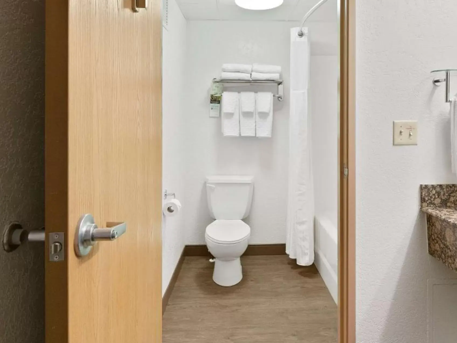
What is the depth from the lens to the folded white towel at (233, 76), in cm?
342.4
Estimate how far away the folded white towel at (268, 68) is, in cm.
348.2
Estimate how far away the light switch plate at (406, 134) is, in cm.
173.7
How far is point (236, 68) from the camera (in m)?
3.414
